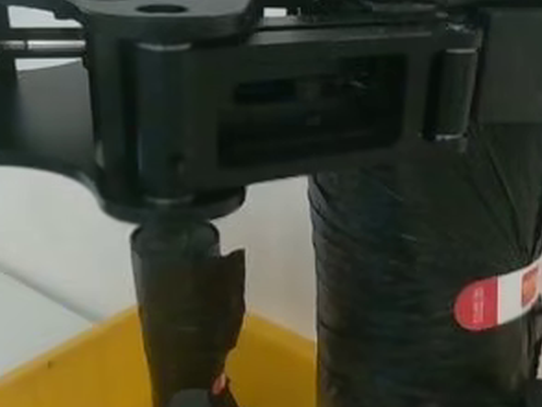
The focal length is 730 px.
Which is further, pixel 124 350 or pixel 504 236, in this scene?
pixel 124 350

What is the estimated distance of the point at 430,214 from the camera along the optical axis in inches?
4.81

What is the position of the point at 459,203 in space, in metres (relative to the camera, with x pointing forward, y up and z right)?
(0.121, 0.000, 0.032)

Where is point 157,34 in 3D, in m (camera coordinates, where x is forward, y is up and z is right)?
(0.092, 0.021, -0.014)

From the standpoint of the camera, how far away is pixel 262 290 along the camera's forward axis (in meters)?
0.473

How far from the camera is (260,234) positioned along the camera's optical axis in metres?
0.453

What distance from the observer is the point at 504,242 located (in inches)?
4.93

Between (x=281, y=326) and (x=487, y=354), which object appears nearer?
(x=487, y=354)

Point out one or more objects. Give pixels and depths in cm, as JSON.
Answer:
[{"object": "garbage bag", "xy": [424, 336], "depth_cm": 13.4}]

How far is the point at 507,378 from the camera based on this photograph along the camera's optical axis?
149 mm

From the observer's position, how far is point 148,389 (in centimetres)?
50.0

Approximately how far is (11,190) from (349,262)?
0.567 m

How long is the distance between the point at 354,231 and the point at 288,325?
1.122 feet

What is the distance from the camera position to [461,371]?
0.450 feet

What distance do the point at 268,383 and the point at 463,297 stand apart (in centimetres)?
34.4

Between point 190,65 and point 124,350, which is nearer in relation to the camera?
point 190,65

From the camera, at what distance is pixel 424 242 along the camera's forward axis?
0.409ft
